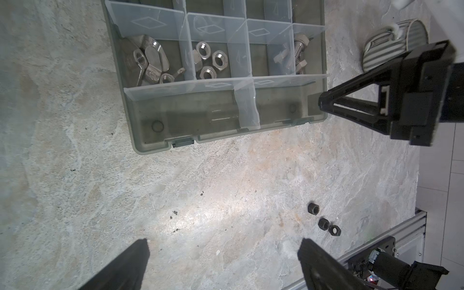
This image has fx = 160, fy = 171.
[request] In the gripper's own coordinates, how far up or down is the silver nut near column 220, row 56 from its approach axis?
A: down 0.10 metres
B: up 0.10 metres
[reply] B
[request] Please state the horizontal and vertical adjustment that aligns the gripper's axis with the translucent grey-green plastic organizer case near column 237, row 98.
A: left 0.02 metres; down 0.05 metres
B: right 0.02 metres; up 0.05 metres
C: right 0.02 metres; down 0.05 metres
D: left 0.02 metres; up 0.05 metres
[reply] B
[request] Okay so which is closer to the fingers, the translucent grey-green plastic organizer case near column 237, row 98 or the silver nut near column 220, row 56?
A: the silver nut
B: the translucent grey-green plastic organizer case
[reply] B
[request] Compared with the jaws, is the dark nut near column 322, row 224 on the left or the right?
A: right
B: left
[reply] A
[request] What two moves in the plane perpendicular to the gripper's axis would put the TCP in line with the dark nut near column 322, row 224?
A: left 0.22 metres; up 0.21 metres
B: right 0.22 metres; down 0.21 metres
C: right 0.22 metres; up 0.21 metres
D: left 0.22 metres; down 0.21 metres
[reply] B
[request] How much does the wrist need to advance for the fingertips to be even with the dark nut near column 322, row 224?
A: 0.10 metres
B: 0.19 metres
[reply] B
